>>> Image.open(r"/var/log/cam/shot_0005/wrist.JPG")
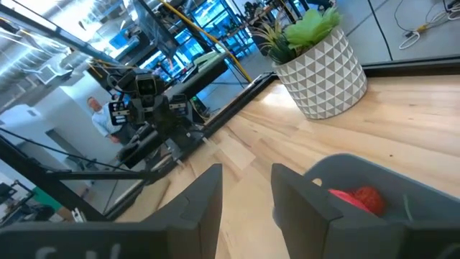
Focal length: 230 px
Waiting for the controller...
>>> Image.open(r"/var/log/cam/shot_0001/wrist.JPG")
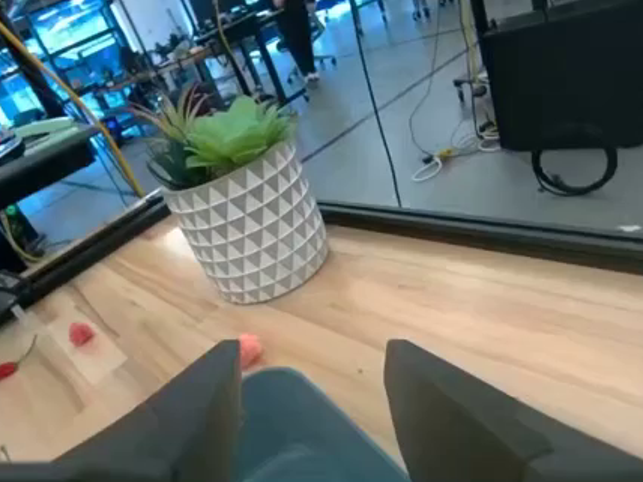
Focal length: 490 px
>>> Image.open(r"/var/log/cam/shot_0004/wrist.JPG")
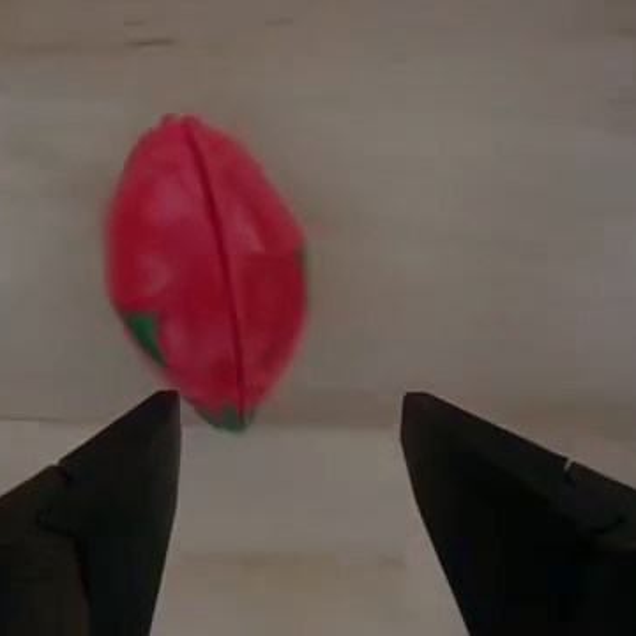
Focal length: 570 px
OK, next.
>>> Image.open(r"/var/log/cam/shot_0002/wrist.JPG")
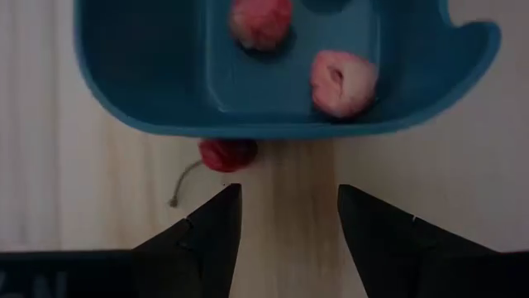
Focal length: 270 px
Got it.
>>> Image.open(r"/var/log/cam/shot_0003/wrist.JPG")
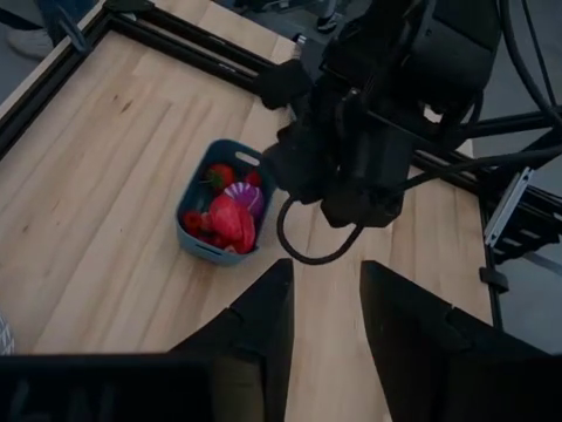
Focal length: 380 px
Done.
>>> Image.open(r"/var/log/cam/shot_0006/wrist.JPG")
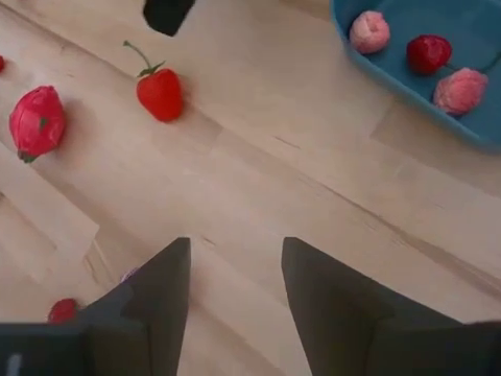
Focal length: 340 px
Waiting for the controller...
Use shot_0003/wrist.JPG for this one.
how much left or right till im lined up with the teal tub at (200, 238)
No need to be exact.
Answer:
Left 122 millimeters
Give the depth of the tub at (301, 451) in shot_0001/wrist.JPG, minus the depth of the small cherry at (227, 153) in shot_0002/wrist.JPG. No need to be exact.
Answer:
182 millimeters
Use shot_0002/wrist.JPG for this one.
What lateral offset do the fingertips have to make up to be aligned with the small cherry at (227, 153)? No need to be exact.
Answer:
Left 26 millimeters
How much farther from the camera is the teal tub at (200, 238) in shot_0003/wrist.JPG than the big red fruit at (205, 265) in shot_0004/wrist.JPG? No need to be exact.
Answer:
336 millimeters
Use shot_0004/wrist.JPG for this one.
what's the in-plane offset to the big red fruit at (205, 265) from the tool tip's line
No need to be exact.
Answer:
Left 17 millimeters and up 26 millimeters
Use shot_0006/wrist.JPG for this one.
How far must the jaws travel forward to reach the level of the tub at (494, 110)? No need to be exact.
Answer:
Approximately 122 millimeters
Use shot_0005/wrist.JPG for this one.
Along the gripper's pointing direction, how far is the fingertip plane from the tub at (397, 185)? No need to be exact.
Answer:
Approximately 67 millimeters
